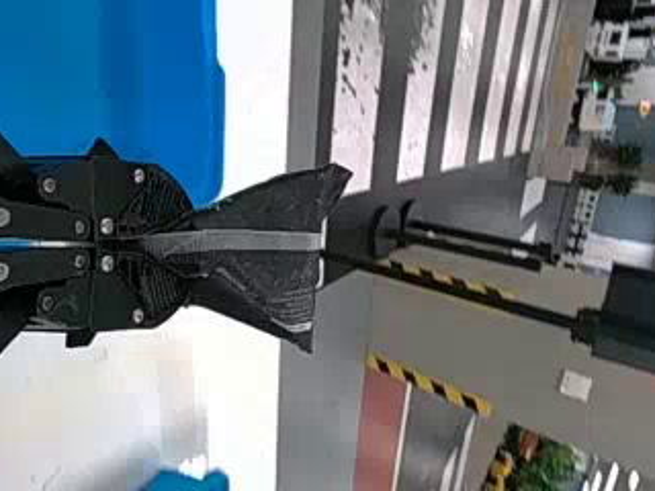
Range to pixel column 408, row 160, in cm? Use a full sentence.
Pixel column 408, row 160 appears at a camera distance of 274 cm.
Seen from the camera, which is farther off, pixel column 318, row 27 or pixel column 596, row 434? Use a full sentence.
Of the two, pixel column 318, row 27 and pixel column 596, row 434, the farther is pixel column 596, row 434.
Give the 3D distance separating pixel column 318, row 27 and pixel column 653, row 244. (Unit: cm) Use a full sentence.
Taking depth into account, pixel column 318, row 27 and pixel column 653, row 244 are 1337 cm apart.
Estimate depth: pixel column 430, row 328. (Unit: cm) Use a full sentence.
The estimated depth of pixel column 430, row 328 from the camera is 256 cm.
